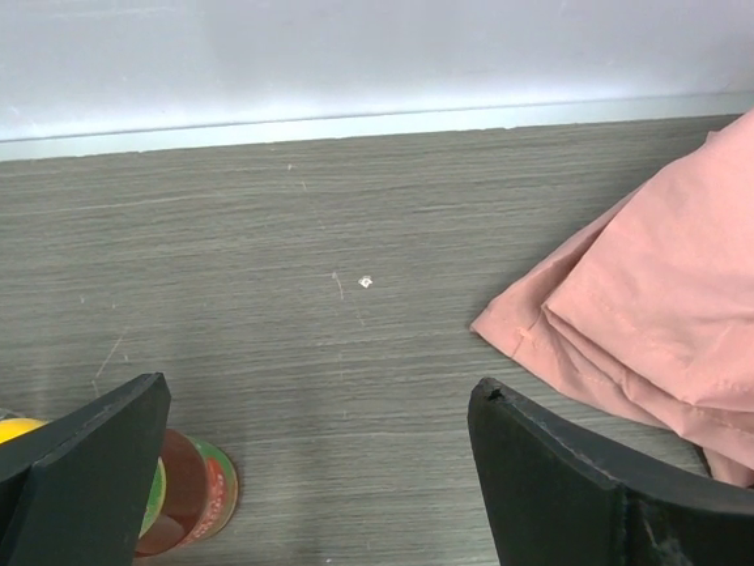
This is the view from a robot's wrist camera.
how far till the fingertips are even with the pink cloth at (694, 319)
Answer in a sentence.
In the pointing direction, the distance still to close between the jaws and the pink cloth at (694, 319) is 0.097 meters.
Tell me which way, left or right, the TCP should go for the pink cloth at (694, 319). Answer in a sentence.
With respect to the fingers, the pink cloth at (694, 319) is located on the right.
